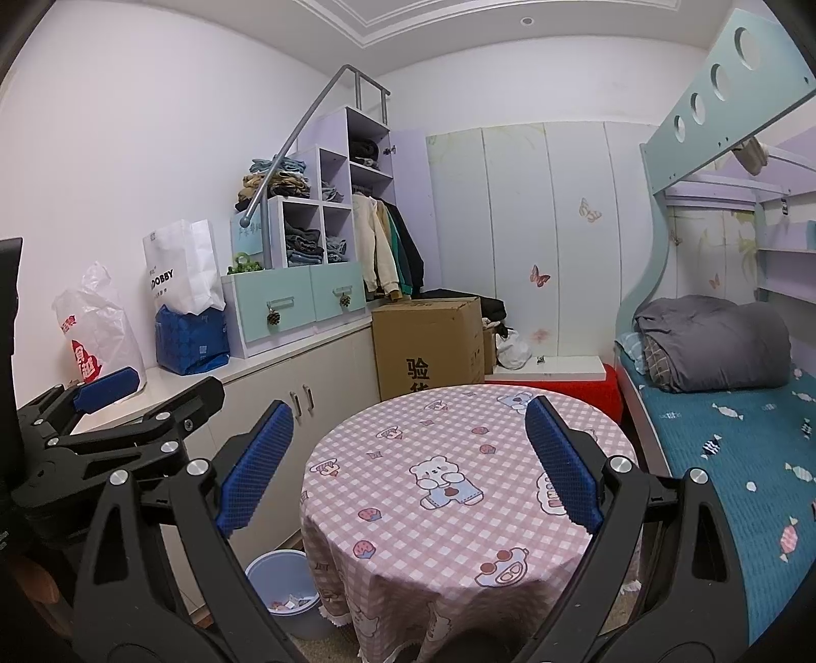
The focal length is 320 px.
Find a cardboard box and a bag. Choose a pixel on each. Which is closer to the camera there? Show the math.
Cardboard box: at (488, 332), depth ≈ 163.3 cm
Bag: at (182, 272), depth ≈ 79.9 cm
Compare the depths: 79.9 < 163.3
Closer to the camera: bag
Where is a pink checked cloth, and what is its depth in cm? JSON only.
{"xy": [437, 528], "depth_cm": 32.2}
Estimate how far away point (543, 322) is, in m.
1.789
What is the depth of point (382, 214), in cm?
166.0
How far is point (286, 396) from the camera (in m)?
1.001
